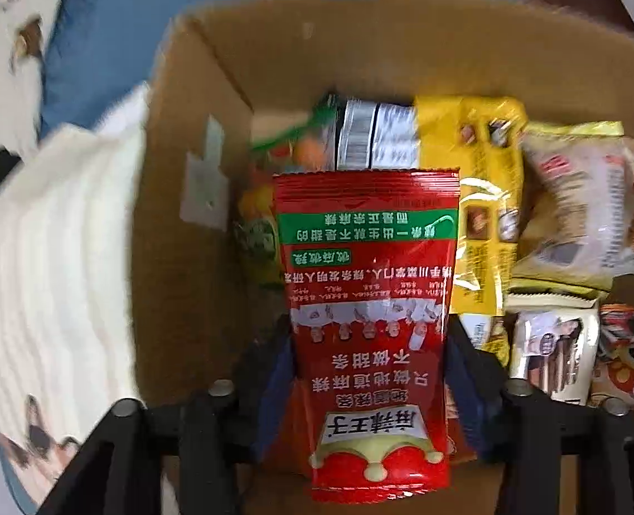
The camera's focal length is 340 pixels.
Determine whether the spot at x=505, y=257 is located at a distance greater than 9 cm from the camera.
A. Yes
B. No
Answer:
A
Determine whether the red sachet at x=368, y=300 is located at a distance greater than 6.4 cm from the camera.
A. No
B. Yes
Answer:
B
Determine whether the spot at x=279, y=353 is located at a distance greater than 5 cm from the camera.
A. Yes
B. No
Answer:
A
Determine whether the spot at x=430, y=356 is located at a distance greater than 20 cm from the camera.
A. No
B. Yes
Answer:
A
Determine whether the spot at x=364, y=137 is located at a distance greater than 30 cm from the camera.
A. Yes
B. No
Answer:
B
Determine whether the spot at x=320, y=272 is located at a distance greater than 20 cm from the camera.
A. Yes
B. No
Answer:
B
